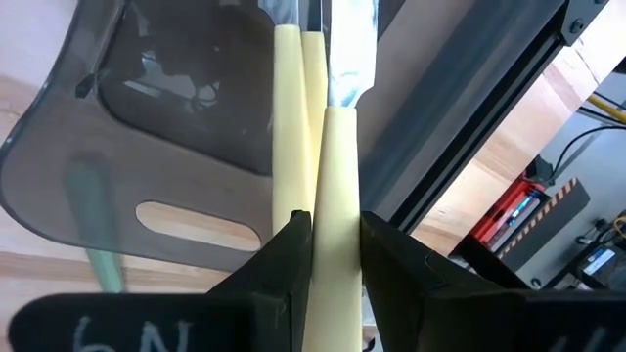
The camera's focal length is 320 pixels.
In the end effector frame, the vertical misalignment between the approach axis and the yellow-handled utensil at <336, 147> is 3 cm up.
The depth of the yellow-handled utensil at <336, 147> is 10 cm.
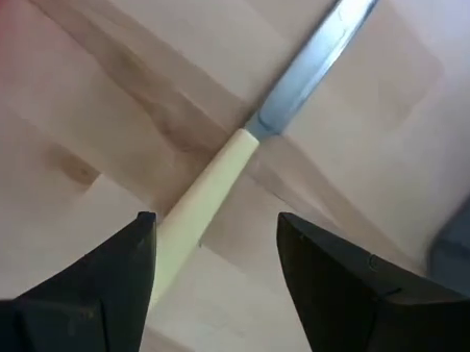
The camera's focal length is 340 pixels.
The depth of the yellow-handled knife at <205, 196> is 14 cm.
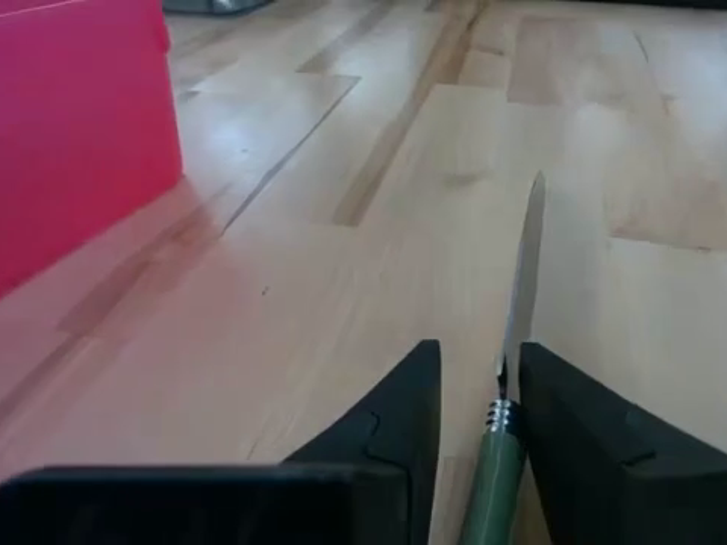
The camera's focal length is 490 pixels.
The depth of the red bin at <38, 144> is 14 cm.
